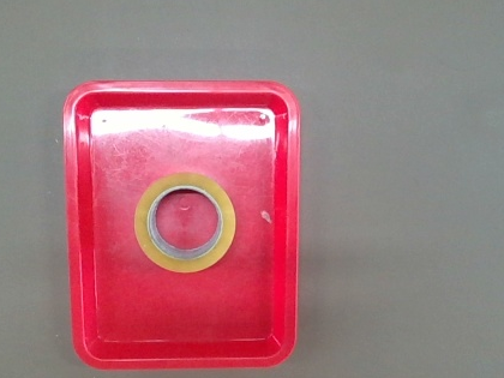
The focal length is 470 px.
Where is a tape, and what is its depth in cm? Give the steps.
Position in the image: (178, 259)
Endpoints: (135, 222), (235, 222)
Apparent size = 235 - 135 = 100 px
Physical size ~ 11.0 cm
Distance from the camera = focal length * physical size / apparent size = 470 * 11.0 / 100 = 51.7 cm
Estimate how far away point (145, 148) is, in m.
0.547
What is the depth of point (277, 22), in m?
0.534
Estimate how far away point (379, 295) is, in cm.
57.9
